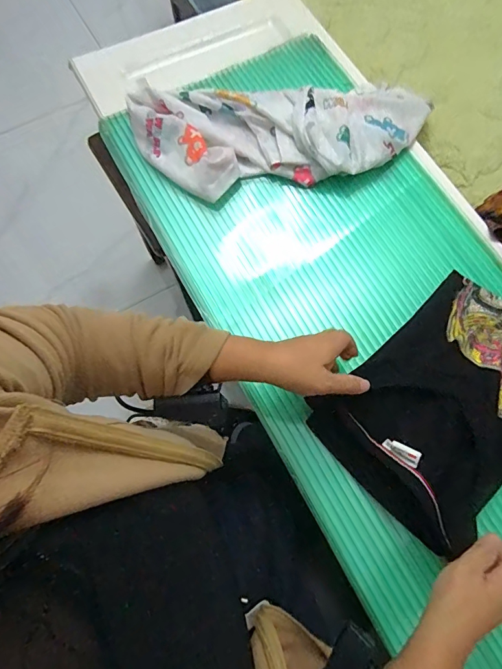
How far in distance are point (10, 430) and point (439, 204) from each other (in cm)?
64.4

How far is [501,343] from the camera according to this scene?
0.513 metres

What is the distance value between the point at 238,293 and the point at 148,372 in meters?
0.382

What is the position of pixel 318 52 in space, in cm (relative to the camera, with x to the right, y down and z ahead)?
(11.4, -46.6, 70.1)

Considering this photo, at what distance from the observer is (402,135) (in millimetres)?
642

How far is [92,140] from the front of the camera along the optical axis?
0.860 meters

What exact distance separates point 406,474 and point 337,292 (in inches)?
14.41

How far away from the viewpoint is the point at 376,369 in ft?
1.679

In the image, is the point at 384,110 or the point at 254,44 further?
the point at 254,44

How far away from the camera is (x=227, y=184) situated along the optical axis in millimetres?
628

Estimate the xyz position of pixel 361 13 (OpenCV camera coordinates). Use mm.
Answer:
(218, -628, 828)

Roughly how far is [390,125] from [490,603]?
0.634 metres

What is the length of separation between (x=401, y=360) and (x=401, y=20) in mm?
711

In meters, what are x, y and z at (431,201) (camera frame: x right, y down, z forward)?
(0.281, -0.205, 0.638)

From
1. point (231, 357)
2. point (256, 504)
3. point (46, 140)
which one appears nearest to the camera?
point (231, 357)

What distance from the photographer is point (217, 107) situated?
658 mm

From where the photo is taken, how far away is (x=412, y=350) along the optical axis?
20.27 inches

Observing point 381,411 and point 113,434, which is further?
point 381,411

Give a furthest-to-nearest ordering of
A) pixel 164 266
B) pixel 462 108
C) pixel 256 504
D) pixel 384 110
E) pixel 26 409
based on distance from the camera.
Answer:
1. pixel 164 266
2. pixel 462 108
3. pixel 384 110
4. pixel 256 504
5. pixel 26 409

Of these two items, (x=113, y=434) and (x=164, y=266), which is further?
(x=164, y=266)

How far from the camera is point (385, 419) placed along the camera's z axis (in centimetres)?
48.6

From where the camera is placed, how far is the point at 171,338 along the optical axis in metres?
0.402

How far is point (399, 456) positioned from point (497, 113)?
2.138 ft
